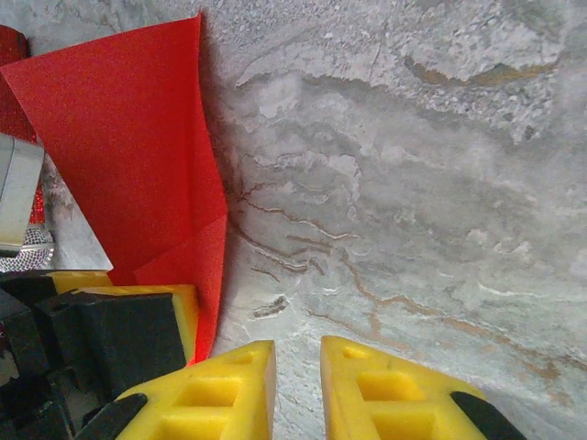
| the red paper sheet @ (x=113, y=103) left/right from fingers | 3.4 inches to the left |
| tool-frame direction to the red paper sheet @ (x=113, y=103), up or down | up |
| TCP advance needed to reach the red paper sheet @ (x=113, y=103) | 4.2 inches |
